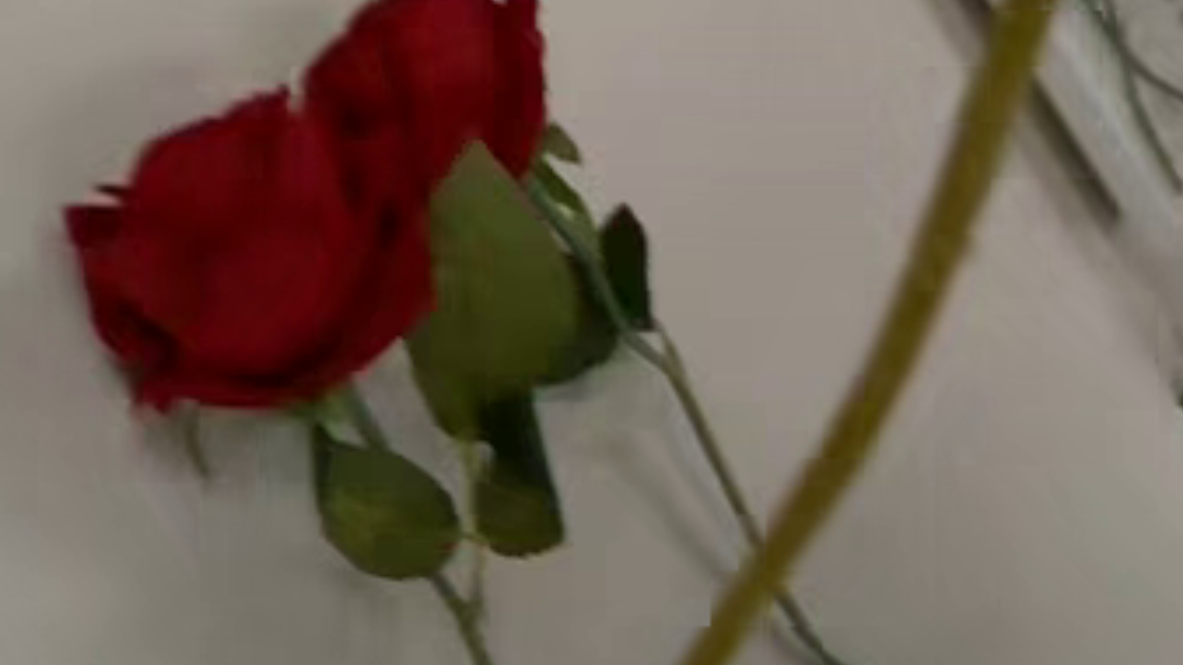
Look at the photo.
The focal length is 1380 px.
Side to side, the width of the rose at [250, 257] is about 7.4 cm.
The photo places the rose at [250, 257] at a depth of 31.4 cm.
